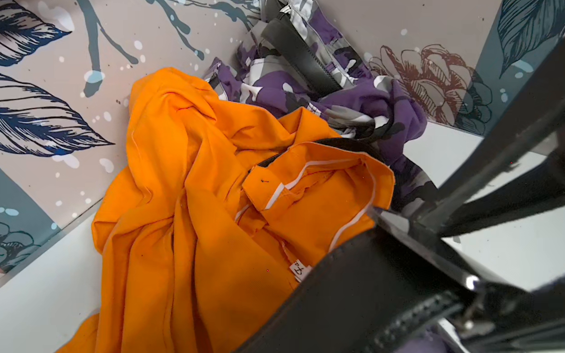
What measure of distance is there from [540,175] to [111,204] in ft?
1.483

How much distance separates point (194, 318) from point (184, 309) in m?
0.015

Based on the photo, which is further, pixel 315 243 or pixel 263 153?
pixel 263 153

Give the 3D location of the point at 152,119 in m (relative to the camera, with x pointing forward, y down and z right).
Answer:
(0.414, -0.072, -0.177)

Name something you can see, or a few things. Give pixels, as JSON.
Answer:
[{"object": "black belt", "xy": [332, 324]}]

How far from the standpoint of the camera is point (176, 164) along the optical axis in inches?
16.21

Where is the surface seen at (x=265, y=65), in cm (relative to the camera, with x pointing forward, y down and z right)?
(54.6, -17.9, -3.2)

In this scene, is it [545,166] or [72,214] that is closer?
[545,166]

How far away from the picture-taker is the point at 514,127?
0.107m

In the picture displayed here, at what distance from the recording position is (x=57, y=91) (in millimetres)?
429

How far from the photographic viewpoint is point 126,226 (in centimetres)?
35.4

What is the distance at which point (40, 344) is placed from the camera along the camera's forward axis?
1.091 feet

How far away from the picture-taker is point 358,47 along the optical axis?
64.5 centimetres

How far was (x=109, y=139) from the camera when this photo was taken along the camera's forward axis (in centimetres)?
50.9

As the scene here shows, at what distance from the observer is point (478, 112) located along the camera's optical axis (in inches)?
23.16

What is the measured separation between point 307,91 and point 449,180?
41.4 centimetres

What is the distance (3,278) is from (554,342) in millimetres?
594
